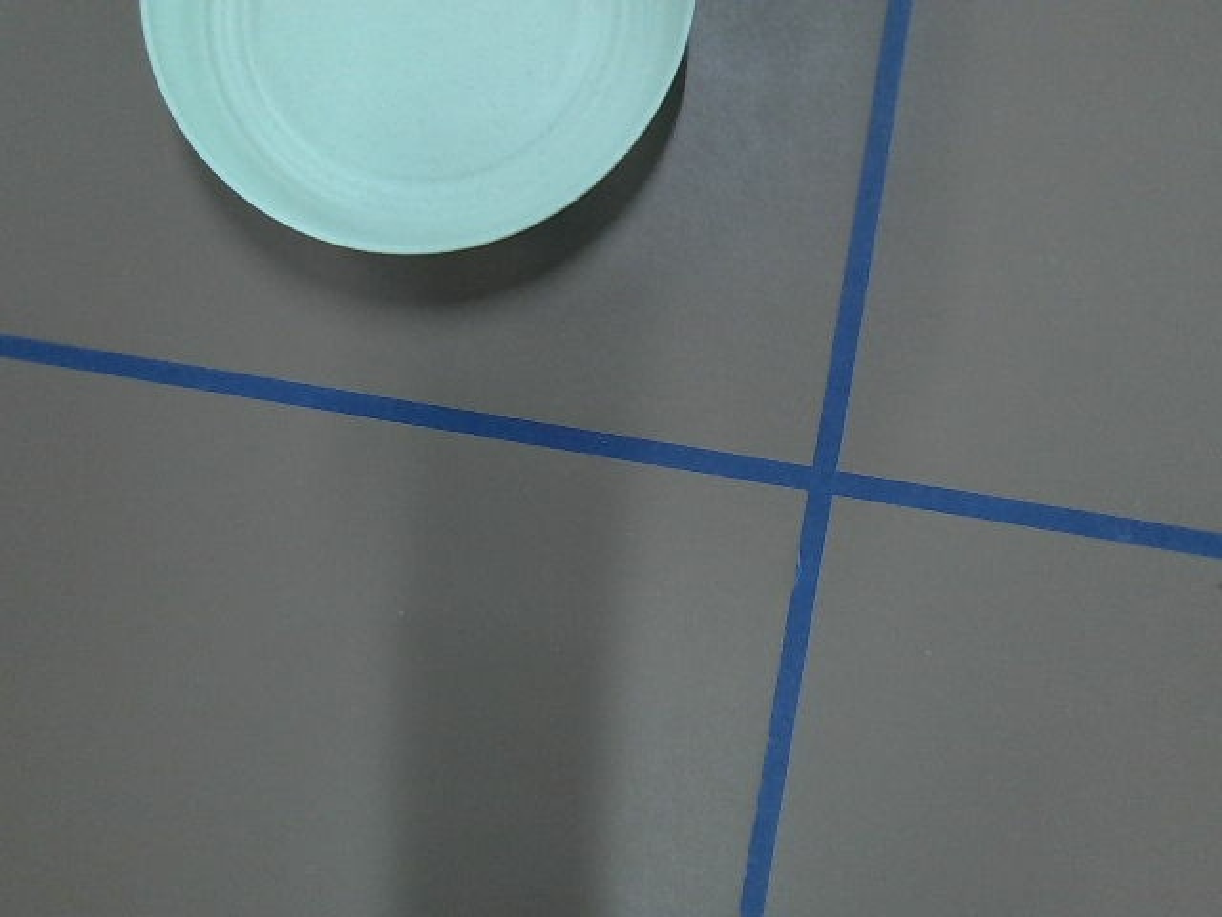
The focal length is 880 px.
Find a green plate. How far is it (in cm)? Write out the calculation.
Pixel: (384, 125)
Edge pixels: (180, 127), (644, 127)
Size in the image = 644 − 180 = 464 px
Actual size ≈ 19.2 cm
Distance = focal length × actual size ÷ size in the image = 880 × 19.2 ÷ 464 = 36.4 cm
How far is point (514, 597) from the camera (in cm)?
38.4
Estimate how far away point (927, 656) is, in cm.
37.2
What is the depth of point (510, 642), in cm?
38.4
